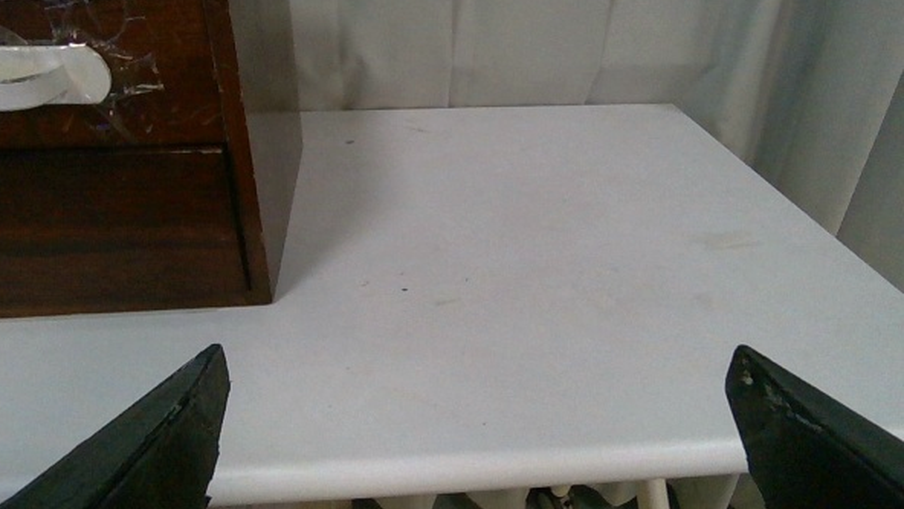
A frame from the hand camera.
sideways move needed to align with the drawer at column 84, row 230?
For the fingers to line up with the drawer at column 84, row 230, the hand should shift 20.6 centimeters left.
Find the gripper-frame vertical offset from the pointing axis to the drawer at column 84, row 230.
The up/down move of the end effector in its own frame that lines it up with the drawer at column 84, row 230 is 11.4 centimeters down.
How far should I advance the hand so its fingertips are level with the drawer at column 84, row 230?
The axial distance from the jaws to the drawer at column 84, row 230 is 23.2 centimeters.
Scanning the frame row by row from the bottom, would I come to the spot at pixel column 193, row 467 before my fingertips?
Yes.
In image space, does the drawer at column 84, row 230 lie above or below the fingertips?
The drawer at column 84, row 230 appears above the fingertips in the shot.
